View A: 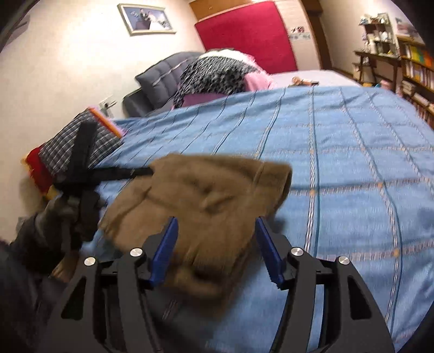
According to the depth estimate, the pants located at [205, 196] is 0.213 metres from the camera.
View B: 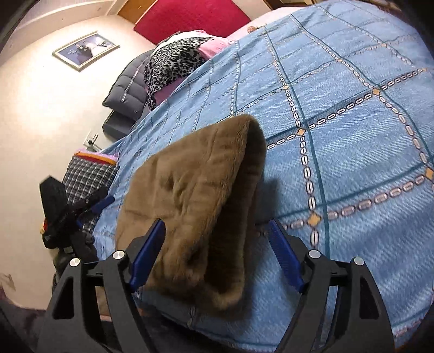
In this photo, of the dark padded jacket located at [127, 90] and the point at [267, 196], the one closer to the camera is the point at [267, 196].
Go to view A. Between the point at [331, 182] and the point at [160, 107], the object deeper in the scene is the point at [160, 107].
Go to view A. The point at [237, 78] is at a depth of 1.008 metres.
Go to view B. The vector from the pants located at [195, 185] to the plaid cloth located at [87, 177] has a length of 0.952 metres.
